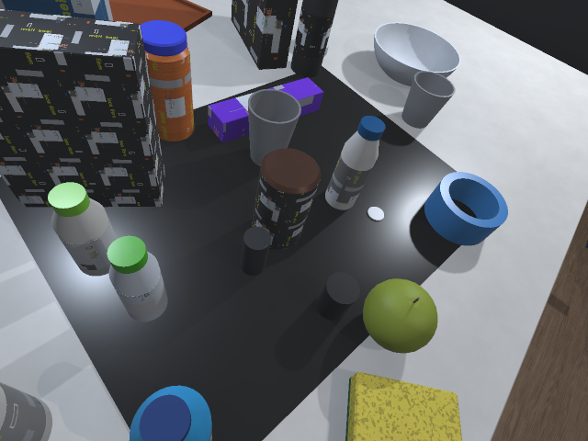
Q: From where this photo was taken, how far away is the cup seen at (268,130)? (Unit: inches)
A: Around 18 inches
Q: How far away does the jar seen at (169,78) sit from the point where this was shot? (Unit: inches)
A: Around 18 inches
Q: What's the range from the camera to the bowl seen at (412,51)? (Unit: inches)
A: Around 31 inches
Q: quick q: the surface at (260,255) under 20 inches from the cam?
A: Yes
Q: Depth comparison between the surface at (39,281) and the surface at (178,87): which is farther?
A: The surface at (178,87)
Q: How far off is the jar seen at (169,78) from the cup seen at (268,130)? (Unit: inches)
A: Around 5 inches
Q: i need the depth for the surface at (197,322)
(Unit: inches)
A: Around 15 inches
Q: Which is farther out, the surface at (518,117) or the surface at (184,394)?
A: The surface at (518,117)
